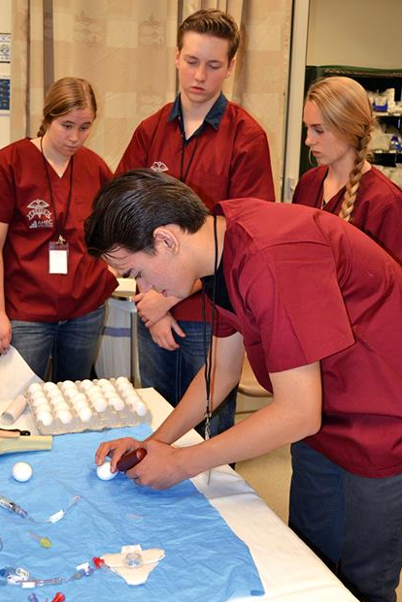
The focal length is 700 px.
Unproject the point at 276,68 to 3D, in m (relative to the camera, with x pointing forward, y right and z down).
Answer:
(3.23, 0.34, -1.07)

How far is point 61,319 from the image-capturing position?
212 centimetres

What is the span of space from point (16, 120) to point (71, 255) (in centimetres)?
105

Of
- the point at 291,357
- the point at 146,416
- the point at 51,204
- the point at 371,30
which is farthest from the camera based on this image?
the point at 371,30

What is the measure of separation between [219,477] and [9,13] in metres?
2.30

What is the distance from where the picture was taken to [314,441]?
1.33 metres

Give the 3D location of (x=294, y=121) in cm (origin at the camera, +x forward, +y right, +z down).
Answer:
(340, 45, -86)

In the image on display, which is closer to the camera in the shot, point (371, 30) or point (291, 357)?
point (291, 357)

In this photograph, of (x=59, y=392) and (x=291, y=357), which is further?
(x=59, y=392)

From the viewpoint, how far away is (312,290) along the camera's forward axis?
1035 mm

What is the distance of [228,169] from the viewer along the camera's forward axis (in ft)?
6.13

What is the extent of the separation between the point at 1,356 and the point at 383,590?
3.96 feet

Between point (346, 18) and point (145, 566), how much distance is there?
547cm

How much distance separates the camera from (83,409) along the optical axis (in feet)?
5.13

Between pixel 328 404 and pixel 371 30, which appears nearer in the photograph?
pixel 328 404

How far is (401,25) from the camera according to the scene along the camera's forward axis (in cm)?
582

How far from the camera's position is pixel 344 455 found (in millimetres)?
1256

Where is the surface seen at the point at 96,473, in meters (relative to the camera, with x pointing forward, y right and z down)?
(1.36, -0.20, 0.34)

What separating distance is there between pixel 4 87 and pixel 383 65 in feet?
12.9

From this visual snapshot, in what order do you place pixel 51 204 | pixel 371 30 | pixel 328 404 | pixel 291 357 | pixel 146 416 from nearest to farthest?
pixel 291 357 < pixel 328 404 < pixel 146 416 < pixel 51 204 < pixel 371 30

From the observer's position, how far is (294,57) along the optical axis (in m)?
3.32

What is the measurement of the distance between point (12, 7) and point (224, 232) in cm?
218

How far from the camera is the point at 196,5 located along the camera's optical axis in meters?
3.05
